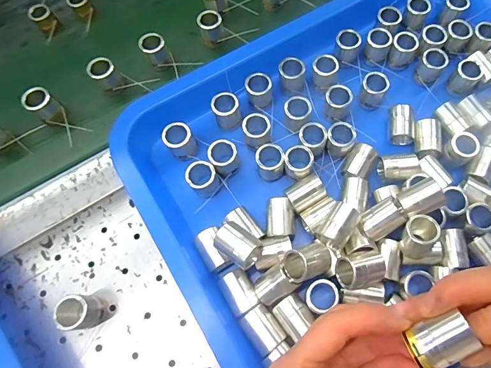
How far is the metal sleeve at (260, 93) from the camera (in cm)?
33.0
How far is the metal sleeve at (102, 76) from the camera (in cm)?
35.0
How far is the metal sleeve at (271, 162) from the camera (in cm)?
31.0
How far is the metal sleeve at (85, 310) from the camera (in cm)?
26.8
